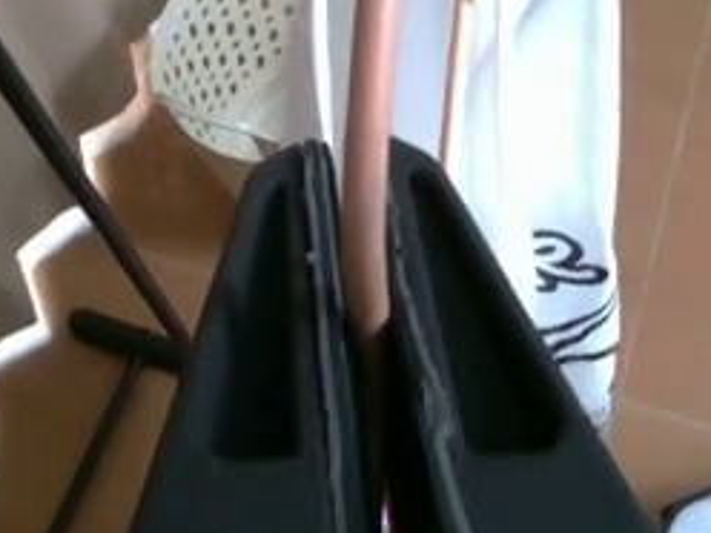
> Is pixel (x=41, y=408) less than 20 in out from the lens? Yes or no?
no
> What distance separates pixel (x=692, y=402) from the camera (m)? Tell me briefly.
Looking through the camera, pixel (x=692, y=402) is about 1.173 m away.
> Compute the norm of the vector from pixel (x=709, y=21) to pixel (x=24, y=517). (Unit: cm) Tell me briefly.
Measured point to point, pixel (x=709, y=21) and pixel (x=24, y=517) are 120.8 cm apart.
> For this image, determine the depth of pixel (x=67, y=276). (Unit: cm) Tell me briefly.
Pixel (x=67, y=276) sits 135.0 cm from the camera.
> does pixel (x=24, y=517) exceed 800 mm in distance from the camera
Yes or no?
yes
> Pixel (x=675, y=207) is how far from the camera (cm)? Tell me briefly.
Pixel (x=675, y=207) is at a depth of 129.0 cm.
